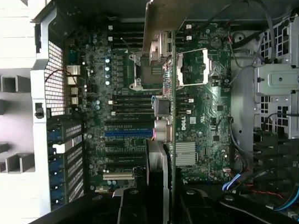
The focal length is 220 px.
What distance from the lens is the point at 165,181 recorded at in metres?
0.12

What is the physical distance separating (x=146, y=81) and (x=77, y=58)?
137 millimetres

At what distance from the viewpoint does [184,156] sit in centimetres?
42.1

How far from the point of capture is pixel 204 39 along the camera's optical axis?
417 mm

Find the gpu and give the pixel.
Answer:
[159,162]

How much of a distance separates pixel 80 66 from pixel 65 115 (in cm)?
9.0

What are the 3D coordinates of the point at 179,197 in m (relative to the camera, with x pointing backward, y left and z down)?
(-0.111, -0.015, 0.043)

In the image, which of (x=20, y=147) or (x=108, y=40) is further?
(x=20, y=147)

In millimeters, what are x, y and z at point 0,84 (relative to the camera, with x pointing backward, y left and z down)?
(-421, 293, -55)

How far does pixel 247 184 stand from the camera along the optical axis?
390 millimetres

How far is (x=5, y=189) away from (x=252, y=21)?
1.934 feet

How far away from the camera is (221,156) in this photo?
0.43 meters

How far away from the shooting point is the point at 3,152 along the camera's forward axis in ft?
1.39

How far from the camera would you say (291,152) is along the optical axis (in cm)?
35.1

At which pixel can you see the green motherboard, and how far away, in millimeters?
(204, 116), 423 millimeters

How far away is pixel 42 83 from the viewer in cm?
26.3

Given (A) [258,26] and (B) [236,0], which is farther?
(A) [258,26]

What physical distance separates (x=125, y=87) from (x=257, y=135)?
0.25 metres
